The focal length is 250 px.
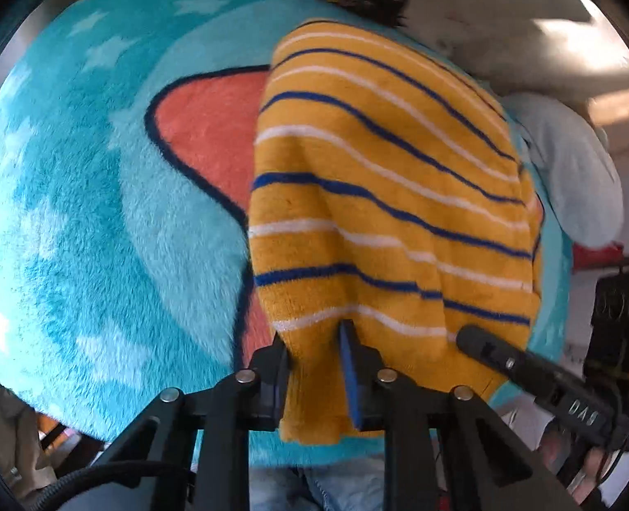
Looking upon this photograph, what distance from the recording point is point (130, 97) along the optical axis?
0.405ft

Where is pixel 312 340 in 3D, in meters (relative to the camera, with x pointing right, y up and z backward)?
(-0.001, -0.037, -0.106)

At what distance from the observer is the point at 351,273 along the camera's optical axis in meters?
0.12

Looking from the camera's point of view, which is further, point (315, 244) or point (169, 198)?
point (169, 198)

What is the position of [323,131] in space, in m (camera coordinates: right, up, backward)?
(0.004, 0.059, -0.110)

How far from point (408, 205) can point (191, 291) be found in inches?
5.34

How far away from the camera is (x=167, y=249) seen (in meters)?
0.13

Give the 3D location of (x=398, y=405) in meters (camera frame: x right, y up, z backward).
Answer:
(0.024, -0.044, -0.062)

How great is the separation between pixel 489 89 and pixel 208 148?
0.48 metres

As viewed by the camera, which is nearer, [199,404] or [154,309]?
[199,404]

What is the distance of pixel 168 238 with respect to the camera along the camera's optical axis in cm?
13.3

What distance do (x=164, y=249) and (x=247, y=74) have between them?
0.14 m

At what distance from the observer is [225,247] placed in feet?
0.47

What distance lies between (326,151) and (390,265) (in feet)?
0.21

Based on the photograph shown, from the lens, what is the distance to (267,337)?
0.15m

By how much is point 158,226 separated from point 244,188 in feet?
0.20

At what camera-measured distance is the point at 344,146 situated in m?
0.12

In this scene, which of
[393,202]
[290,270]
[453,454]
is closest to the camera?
[453,454]

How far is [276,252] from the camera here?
106 millimetres

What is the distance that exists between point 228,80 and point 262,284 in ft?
0.52

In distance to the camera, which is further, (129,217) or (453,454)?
(129,217)

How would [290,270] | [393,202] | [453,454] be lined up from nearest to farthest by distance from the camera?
[453,454]
[290,270]
[393,202]

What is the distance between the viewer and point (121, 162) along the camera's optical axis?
12.3 centimetres
